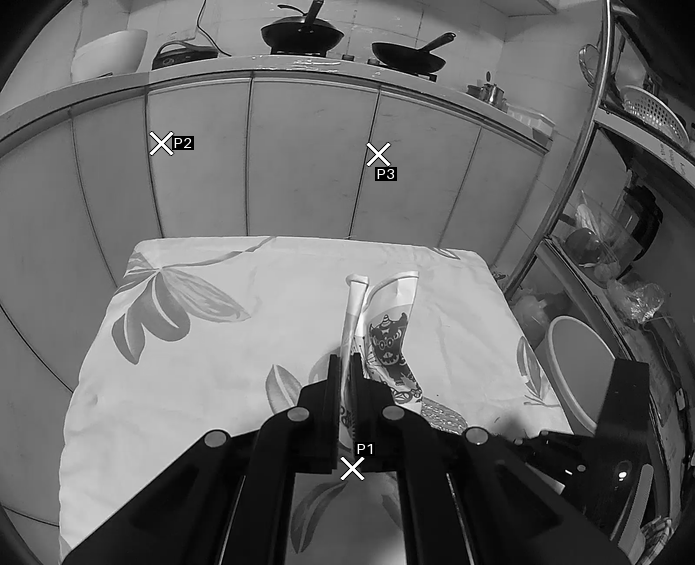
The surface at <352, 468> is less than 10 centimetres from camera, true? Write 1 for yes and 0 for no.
0
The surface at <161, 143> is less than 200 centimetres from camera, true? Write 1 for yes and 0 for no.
1
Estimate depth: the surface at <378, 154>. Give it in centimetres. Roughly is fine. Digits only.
82
